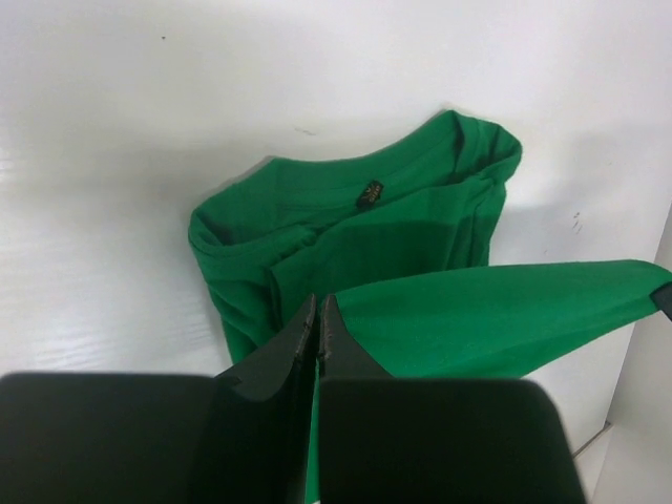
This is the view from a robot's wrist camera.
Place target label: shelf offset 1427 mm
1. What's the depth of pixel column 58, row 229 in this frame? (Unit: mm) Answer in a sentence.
The depth of pixel column 58, row 229 is 160 millimeters.
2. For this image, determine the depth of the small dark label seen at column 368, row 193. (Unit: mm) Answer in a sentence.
The distance from the camera to the small dark label seen at column 368, row 193 is 241 millimeters.
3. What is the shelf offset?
1427 mm
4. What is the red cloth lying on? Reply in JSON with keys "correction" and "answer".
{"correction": "The cloth is green, not red.", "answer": "a white surface"}
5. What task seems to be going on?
Handling or folding a cloth item
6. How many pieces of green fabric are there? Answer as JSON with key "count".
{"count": 1}
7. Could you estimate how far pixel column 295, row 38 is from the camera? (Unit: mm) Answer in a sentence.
Pixel column 295, row 38 has a depth from the camera of 196 millimeters.
